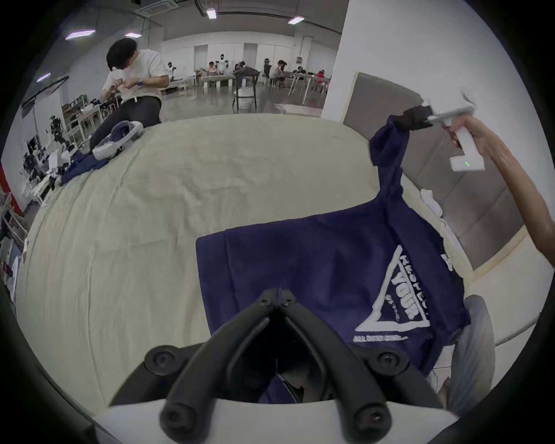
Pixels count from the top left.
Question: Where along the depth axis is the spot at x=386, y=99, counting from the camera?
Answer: 54.5 cm

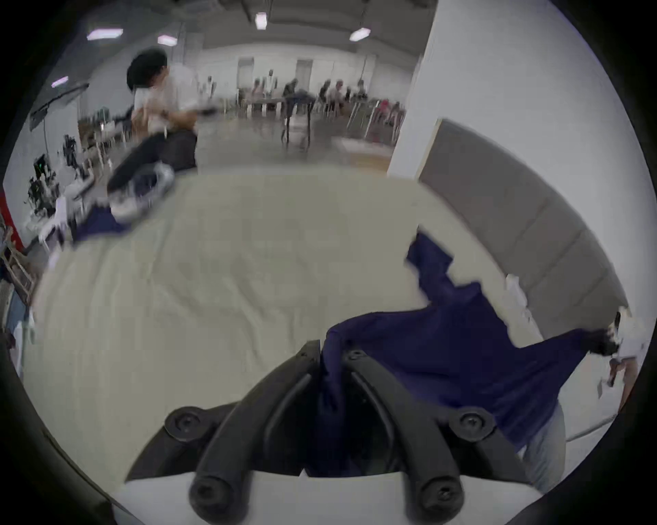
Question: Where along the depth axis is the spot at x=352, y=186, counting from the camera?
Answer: 74.5 cm

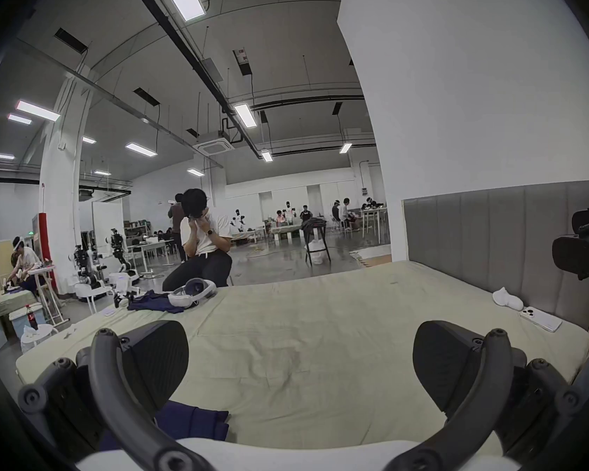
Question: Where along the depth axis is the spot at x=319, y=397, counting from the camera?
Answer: 31.9 cm

